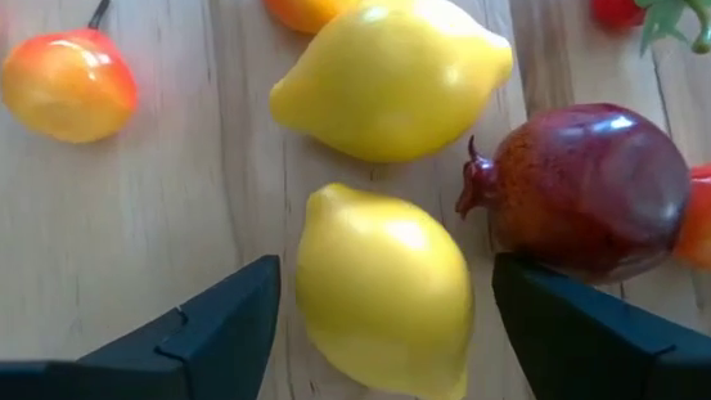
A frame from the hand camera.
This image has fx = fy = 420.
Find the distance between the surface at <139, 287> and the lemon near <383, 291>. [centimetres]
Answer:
~8.2 centimeters.
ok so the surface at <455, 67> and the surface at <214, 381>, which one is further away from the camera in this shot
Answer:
The surface at <455, 67>.
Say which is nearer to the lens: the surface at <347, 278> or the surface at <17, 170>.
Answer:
The surface at <347, 278>.
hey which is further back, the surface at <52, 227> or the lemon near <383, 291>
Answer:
The surface at <52, 227>.
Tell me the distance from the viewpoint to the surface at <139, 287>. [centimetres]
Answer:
~12.7 centimeters.
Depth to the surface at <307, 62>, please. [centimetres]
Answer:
~10.6 centimeters.
